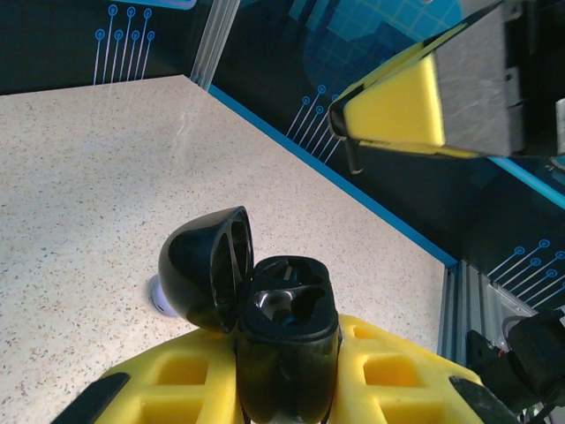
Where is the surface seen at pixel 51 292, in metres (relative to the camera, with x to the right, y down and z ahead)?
(-0.215, 0.076, 0.317)

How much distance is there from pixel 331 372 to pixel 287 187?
1.880 ft

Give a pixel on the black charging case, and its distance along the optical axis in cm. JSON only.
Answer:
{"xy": [287, 349], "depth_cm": 6.1}

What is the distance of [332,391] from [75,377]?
29.5 cm

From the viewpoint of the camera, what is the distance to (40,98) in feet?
1.658

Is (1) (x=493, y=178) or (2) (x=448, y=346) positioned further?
(1) (x=493, y=178)

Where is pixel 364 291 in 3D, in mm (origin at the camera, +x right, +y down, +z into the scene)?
(124, 120, 520)

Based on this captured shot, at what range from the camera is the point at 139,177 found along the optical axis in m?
0.480

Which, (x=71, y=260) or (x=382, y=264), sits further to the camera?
(x=382, y=264)

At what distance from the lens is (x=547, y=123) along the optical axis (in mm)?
144

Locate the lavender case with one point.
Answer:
(159, 299)

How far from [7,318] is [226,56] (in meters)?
0.689

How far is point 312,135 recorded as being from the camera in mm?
782

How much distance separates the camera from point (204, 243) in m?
0.073

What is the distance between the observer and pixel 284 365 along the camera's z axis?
62 millimetres

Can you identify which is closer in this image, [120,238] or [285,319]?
[285,319]

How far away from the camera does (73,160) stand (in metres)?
0.447

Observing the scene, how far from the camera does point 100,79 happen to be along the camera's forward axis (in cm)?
60.4

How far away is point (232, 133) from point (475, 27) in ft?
1.942
